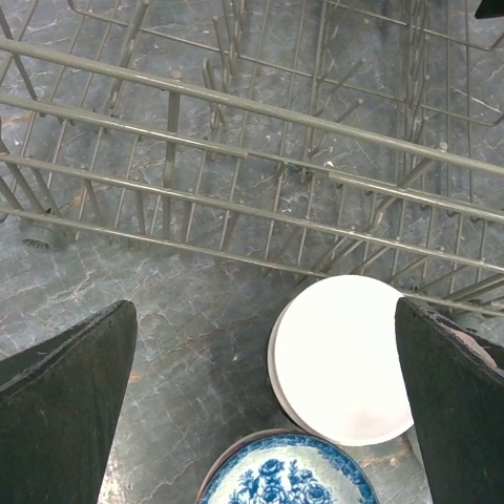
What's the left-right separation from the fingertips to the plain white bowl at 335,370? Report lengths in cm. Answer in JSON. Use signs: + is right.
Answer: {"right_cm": 4.5}
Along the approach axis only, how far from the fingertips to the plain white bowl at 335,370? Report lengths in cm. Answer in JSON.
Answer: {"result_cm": 4.9}
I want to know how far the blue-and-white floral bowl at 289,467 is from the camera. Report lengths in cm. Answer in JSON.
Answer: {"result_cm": 31.6}
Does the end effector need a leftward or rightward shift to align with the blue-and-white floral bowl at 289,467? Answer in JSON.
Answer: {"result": "right"}
